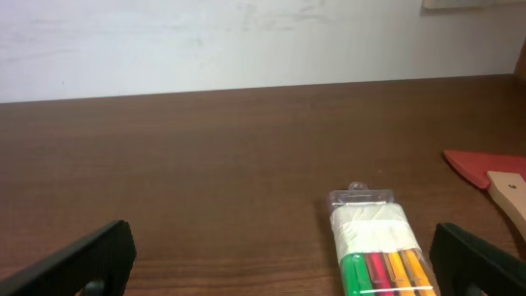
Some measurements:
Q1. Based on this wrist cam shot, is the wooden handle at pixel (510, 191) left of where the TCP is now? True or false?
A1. false

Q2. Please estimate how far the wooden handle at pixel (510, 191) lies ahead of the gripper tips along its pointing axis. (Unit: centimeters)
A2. 19.8 centimeters

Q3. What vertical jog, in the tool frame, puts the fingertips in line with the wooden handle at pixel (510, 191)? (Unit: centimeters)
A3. 13.2 centimeters down

